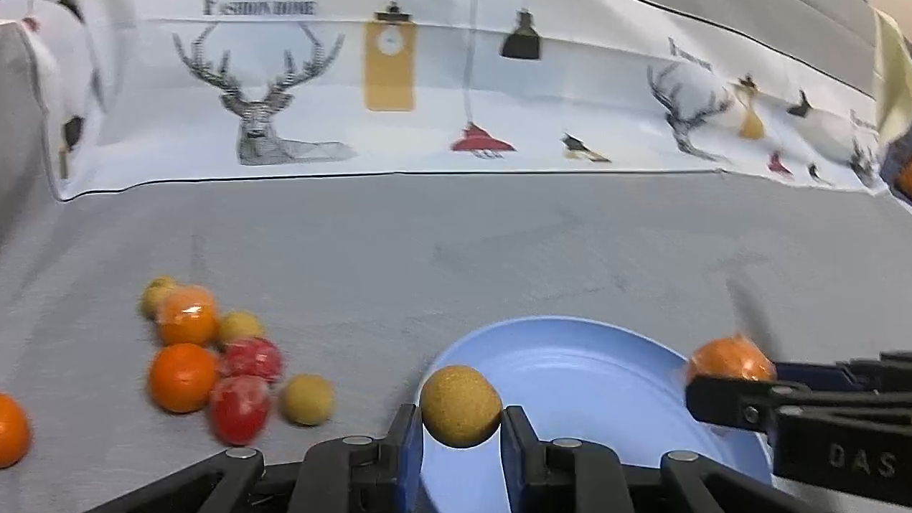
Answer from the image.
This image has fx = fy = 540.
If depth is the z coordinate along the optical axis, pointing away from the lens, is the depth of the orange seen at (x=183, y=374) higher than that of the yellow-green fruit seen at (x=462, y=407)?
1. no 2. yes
2. yes

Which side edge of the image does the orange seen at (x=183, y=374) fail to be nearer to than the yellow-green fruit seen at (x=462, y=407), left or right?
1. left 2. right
2. right

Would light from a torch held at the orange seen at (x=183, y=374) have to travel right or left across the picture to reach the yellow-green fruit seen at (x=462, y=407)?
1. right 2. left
1. right

